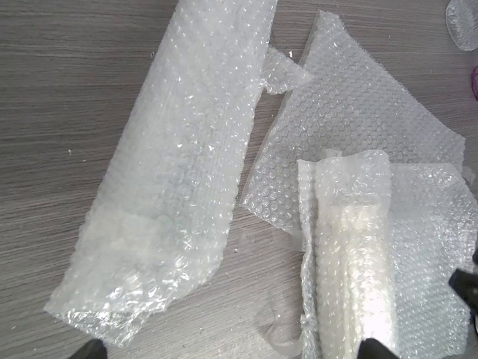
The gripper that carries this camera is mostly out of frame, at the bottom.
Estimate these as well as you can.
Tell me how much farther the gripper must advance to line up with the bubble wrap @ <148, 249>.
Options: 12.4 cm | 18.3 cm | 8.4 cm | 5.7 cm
5.7 cm
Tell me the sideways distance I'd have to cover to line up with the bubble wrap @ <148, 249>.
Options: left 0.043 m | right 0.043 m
left 0.043 m
